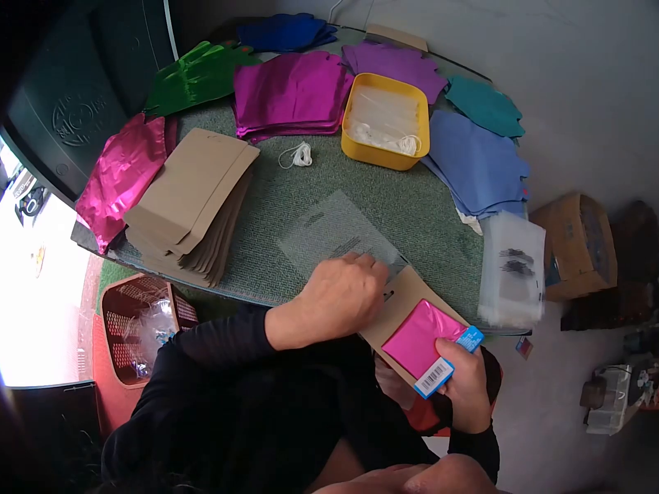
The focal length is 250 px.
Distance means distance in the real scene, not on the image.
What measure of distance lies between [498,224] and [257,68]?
0.556m

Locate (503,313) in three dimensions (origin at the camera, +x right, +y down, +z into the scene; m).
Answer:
(0.280, 0.111, 0.331)

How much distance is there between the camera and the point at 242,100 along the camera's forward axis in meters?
0.374

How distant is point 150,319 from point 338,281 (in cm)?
105.5

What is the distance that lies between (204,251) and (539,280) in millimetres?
550

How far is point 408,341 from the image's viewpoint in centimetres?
29.2

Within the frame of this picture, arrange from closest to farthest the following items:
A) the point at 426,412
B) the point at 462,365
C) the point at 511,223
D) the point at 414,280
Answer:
the point at 462,365 → the point at 414,280 → the point at 511,223 → the point at 426,412

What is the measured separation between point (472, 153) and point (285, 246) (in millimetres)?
397

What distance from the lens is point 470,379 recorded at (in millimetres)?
248

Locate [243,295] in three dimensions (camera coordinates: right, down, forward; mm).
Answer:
(-114, 62, 316)

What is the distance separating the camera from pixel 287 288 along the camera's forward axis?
32.6 centimetres

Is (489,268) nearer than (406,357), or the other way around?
(406,357)

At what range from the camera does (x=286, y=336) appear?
0.246 meters

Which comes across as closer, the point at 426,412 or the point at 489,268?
the point at 489,268

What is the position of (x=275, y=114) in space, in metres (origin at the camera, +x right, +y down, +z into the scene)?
(-0.099, -0.225, 0.387)

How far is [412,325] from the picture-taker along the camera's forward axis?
0.990 feet

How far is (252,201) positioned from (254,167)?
0.189 ft

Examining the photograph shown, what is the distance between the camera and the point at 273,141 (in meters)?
0.385

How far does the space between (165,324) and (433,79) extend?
1.241 metres

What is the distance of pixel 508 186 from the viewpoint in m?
0.397

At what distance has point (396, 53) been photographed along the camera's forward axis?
0.499 metres

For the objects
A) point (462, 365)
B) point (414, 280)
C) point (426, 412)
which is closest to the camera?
point (462, 365)
